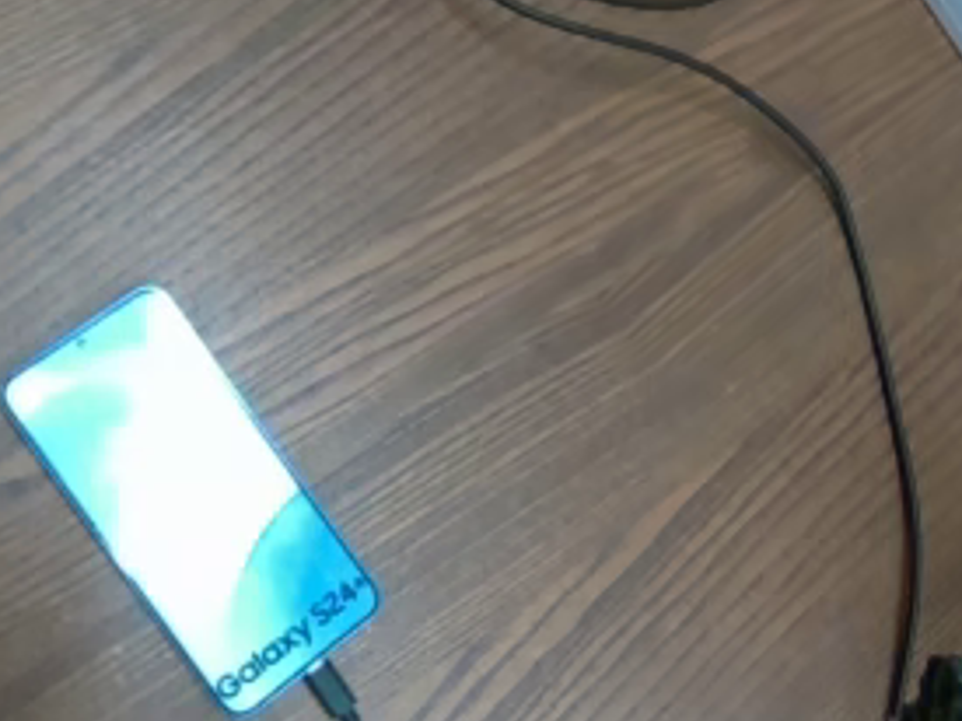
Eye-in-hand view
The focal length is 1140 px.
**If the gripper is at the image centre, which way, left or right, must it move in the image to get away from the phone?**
Right.

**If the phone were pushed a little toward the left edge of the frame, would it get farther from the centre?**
Yes.

